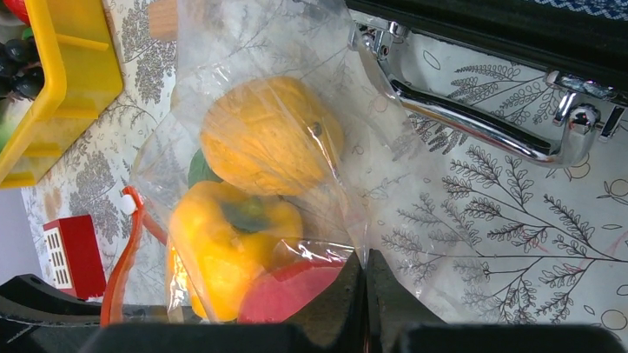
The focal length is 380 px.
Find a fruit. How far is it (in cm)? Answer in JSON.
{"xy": [272, 130], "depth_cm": 17.3}
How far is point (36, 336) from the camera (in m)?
0.21
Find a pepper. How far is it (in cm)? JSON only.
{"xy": [231, 228], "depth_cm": 18.3}
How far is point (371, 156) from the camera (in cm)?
21.0
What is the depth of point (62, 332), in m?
0.21
